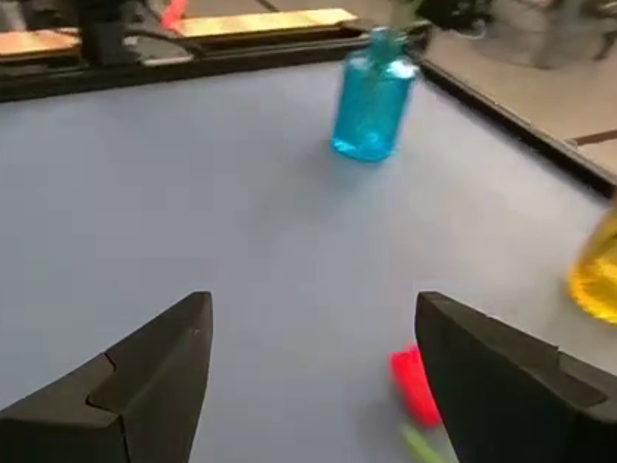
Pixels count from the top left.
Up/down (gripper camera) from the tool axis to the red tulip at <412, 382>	down
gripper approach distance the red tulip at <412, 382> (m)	0.113
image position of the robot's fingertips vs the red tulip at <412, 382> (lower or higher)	higher
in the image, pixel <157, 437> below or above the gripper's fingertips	below
